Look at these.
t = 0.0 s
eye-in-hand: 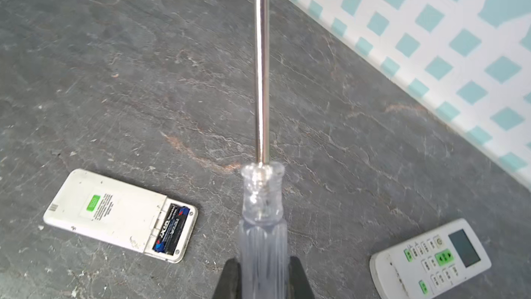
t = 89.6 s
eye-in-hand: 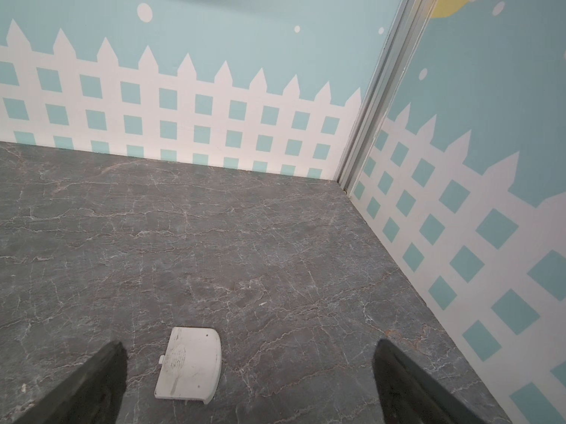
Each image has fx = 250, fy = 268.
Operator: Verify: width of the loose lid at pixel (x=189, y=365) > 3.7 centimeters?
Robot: yes
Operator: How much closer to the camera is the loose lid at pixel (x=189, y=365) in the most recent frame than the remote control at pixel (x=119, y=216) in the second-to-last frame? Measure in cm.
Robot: 6.6 centimeters
